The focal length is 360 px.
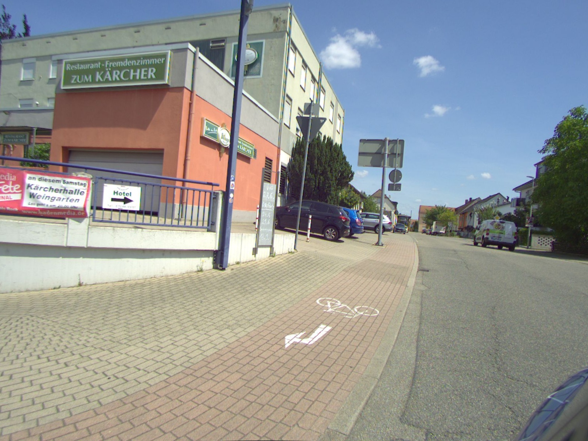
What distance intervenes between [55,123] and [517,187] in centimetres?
6233

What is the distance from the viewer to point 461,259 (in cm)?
1391

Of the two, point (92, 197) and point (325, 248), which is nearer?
point (92, 197)

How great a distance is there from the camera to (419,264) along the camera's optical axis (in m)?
11.5

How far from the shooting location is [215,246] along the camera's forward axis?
23.8 feet

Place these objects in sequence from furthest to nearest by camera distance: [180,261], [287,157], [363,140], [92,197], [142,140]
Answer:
[287,157] → [363,140] → [142,140] → [180,261] → [92,197]

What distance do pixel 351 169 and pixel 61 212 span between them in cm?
1689

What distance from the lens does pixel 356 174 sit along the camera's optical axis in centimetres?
2092

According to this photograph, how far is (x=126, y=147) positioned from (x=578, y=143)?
924 inches

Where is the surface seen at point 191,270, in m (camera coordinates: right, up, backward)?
(-2.00, -0.94, -6.99)

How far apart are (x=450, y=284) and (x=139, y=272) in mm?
6785

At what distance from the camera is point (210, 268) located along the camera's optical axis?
7293mm

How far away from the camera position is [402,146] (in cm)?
1696

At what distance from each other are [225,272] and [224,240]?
641 millimetres

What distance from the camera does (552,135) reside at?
82.2 ft

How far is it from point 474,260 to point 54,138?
15866 millimetres

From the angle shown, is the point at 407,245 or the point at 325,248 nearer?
the point at 325,248

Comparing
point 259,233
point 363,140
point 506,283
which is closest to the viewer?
point 259,233

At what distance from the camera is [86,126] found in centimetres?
1206

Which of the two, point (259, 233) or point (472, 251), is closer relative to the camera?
point (259, 233)

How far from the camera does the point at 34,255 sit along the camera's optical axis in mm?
5573

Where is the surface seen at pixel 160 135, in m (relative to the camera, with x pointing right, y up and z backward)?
(-4.21, 2.57, -11.20)

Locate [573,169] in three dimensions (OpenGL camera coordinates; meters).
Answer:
(15.95, 2.83, -22.19)
